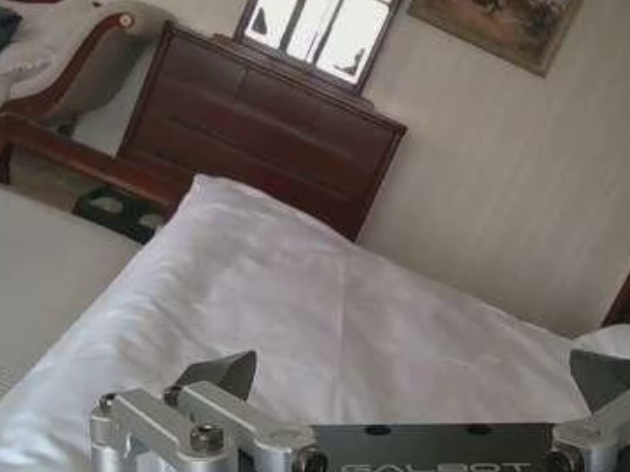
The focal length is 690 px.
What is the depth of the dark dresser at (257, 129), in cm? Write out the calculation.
Actual size ≈ 113.6 cm
Edges: (144, 88), (384, 176)
Apparent size = √((384 − 144)² + (176 − 88)²) = 256 px
Distance = focal length × actual size ÷ apparent size = 690 × 113.6 ÷ 256 = 306.2 cm
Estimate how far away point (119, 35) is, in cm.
284.3
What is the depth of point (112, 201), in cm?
306.2
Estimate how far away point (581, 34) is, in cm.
360.7
